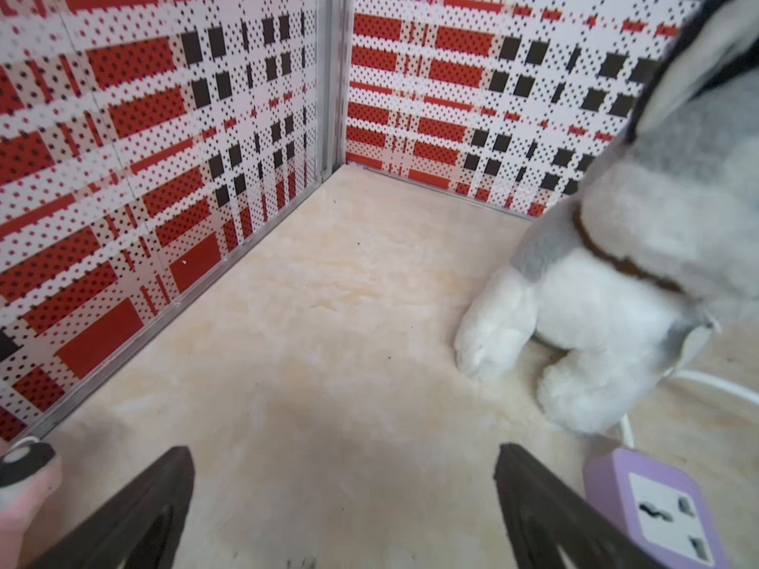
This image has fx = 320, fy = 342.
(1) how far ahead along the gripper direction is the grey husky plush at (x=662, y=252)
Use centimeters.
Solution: Roughly 7.7cm.
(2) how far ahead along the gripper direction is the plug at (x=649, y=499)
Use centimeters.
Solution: Roughly 5.2cm.
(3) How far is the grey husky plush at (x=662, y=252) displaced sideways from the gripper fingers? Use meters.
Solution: Right 0.150m.
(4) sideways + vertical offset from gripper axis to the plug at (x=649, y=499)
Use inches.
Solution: Right 7.1in, then down 4.1in.
